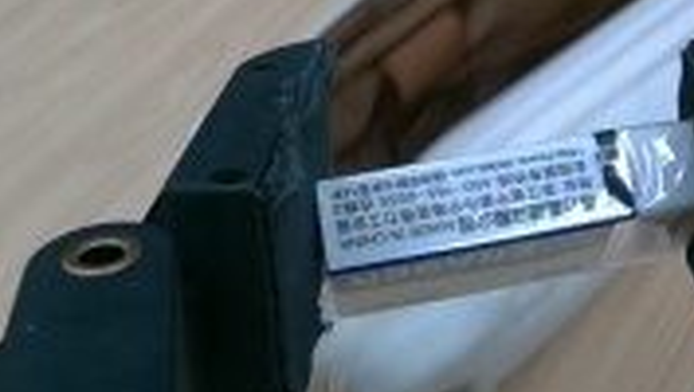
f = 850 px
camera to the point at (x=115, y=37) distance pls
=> I'd say 38 cm.
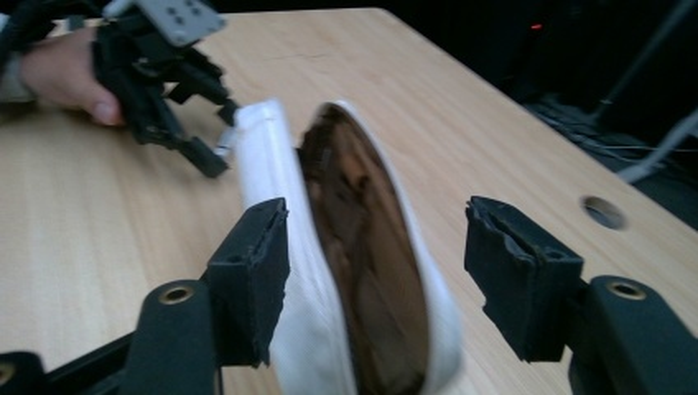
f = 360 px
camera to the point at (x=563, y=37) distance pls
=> I'd say 179 cm.
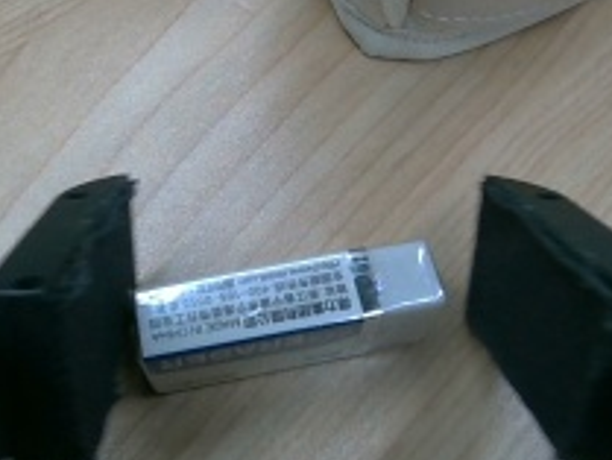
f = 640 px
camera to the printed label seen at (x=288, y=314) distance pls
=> I'd say 9 cm.
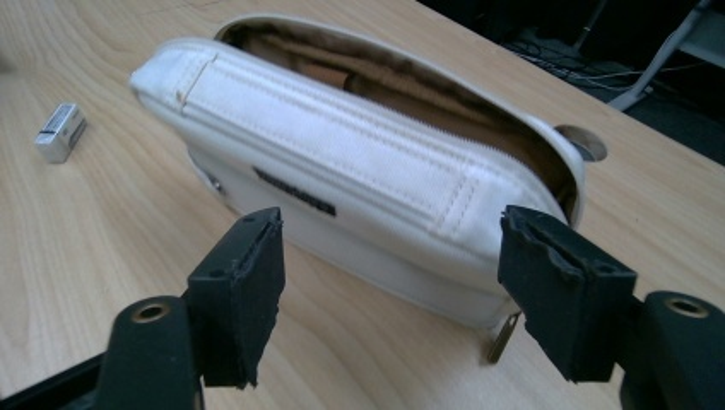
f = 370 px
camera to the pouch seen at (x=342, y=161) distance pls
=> I'd say 15 cm.
